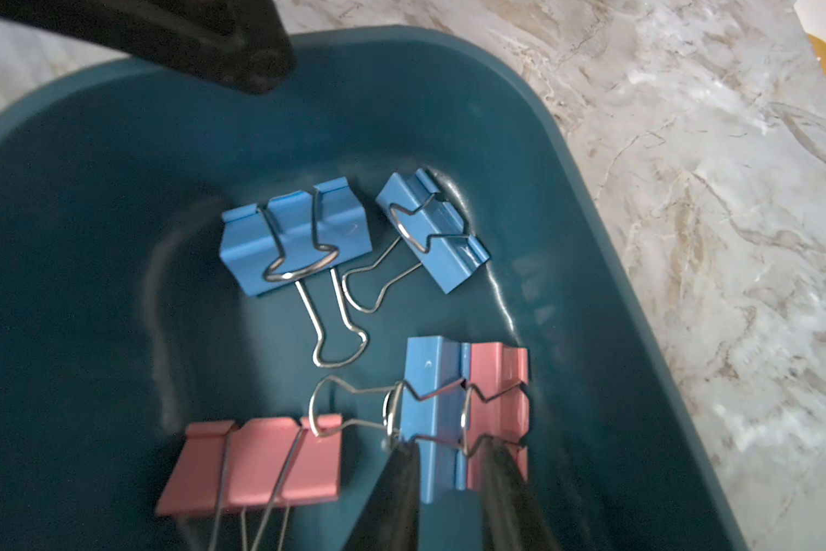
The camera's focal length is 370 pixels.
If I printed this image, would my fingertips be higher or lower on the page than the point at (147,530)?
The fingertips are higher in the image.

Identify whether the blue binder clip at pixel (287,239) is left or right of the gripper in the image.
The answer is left.

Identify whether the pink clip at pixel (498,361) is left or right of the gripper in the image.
The answer is right.

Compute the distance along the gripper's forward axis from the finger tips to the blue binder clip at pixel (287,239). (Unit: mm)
The blue binder clip at pixel (287,239): 56 mm.

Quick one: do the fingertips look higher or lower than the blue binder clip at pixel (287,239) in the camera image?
In the camera image, the fingertips appear lower than the blue binder clip at pixel (287,239).

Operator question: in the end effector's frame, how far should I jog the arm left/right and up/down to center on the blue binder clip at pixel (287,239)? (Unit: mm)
Move 60 mm to the left and 32 mm up.

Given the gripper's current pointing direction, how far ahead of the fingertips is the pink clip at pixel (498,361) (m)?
0.042 m.

